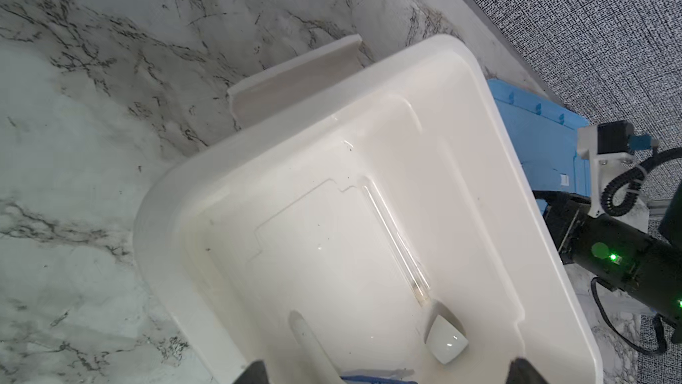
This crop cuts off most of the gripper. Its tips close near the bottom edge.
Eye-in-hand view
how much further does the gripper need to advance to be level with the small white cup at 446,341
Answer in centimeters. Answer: About 21.4cm.
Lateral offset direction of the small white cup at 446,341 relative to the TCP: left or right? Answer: Right.
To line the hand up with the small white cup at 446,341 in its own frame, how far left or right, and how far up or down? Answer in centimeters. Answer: Right: 7.3cm / down: 23.8cm.
